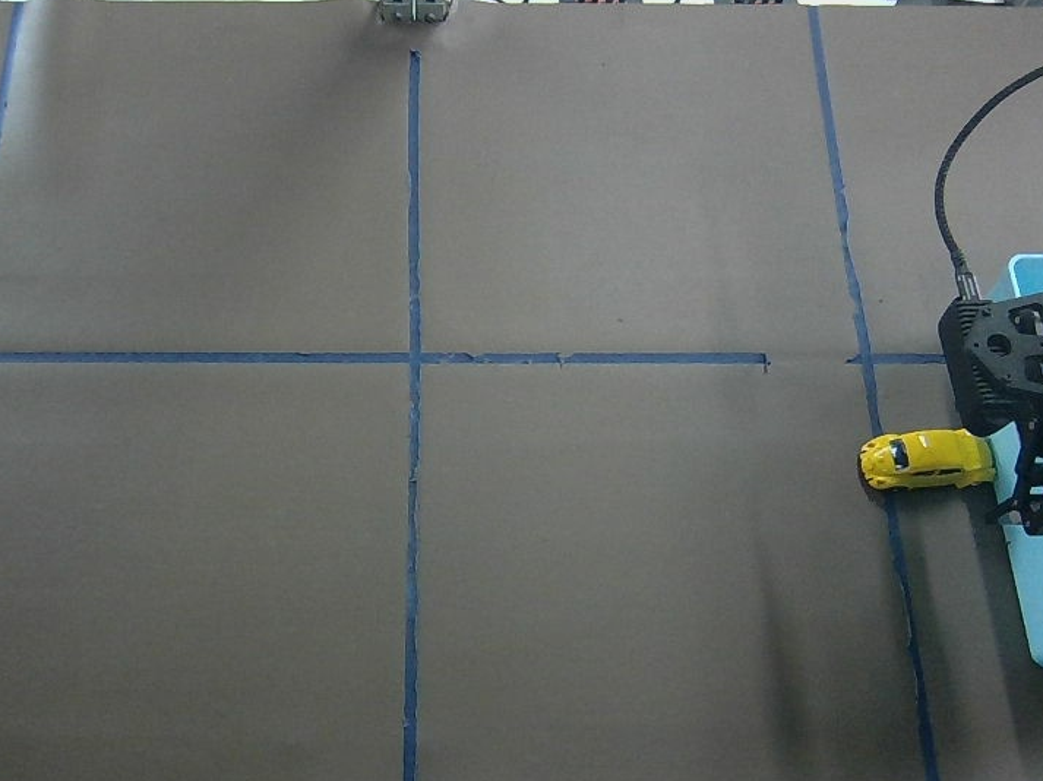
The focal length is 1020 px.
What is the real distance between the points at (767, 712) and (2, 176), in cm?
83.1
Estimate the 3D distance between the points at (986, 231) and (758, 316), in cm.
23.7
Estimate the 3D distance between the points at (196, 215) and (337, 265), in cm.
14.1
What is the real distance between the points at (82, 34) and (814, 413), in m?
0.793
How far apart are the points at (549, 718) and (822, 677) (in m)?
0.217
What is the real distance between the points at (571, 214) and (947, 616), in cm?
47.4
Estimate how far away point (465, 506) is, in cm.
85.2
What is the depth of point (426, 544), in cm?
83.8
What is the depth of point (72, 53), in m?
1.006
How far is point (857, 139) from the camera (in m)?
0.983
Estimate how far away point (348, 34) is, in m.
1.025
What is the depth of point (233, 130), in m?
0.981
